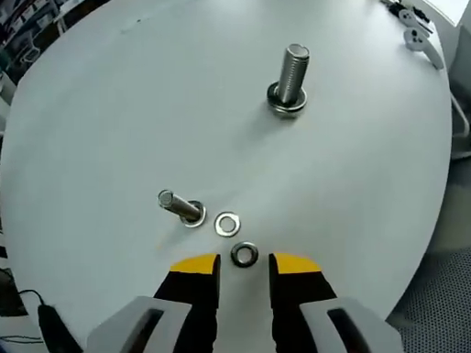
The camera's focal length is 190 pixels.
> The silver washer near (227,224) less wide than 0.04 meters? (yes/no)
yes
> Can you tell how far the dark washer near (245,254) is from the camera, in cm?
12.9 centimeters
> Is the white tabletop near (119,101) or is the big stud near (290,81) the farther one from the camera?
the white tabletop
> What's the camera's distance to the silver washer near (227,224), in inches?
5.4 inches
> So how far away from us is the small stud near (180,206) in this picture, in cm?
9.8 centimeters
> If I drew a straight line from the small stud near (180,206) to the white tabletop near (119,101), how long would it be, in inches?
6.8 inches
